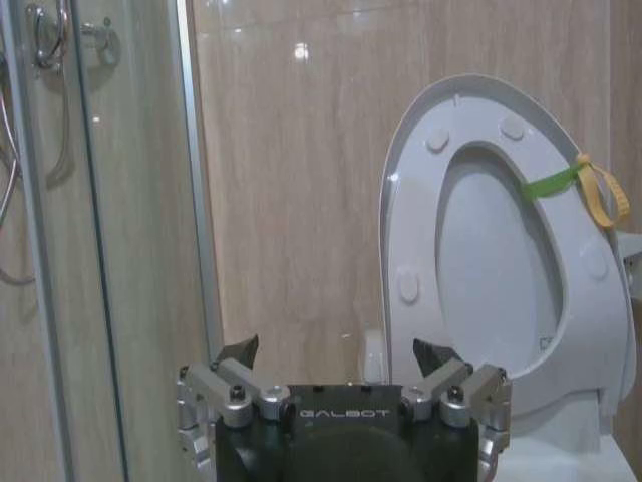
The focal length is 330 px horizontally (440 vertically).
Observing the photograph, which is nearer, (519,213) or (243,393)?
(243,393)

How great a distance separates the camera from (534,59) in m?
0.838

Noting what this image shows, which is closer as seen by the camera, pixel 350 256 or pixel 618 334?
pixel 618 334

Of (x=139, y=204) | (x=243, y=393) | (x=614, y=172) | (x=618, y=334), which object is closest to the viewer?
(x=243, y=393)

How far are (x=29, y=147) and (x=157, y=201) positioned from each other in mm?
297

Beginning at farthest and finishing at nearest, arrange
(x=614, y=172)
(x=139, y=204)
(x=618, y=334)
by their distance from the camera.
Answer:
1. (x=614, y=172)
2. (x=139, y=204)
3. (x=618, y=334)

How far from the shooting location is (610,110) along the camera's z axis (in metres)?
0.840

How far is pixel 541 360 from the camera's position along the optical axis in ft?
1.717

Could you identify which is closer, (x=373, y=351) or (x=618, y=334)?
(x=618, y=334)

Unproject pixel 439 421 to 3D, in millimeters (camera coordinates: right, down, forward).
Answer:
(49, 55, 136)

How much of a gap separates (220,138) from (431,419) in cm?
85.2

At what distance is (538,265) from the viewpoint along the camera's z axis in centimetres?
56.7

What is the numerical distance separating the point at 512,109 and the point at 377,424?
61.9cm

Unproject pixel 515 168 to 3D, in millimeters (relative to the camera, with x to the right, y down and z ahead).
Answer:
(335, -102, 565)

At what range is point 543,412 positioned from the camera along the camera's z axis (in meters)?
0.540

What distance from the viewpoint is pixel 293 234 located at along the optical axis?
875 millimetres

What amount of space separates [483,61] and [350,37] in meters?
0.348

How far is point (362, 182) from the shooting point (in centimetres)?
86.3

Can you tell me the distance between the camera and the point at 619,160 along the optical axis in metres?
0.823

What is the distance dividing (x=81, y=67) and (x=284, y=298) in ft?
1.831

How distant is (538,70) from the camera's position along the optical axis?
840 millimetres

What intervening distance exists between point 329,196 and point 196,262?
1.209 ft

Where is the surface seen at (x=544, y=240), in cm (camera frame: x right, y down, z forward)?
(38.1, -0.7, 55.7)
